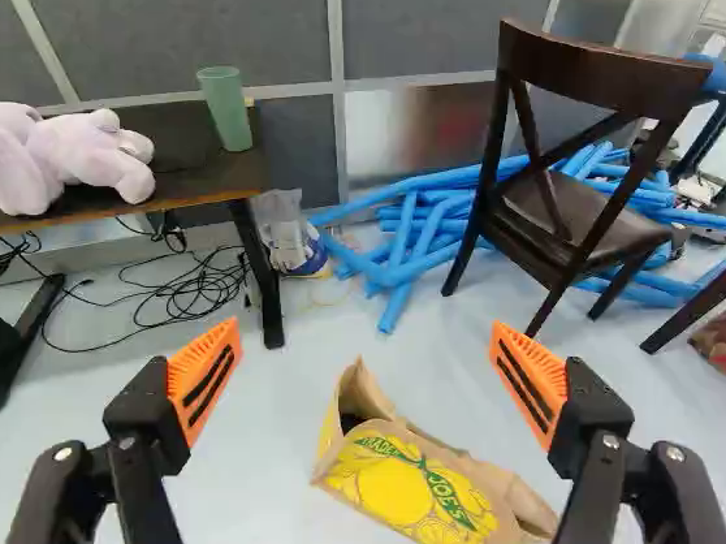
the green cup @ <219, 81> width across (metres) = 0.08
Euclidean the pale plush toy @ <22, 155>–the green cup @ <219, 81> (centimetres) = 37
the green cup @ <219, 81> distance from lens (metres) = 0.66
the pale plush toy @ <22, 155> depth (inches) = 20
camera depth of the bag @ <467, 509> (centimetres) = 63
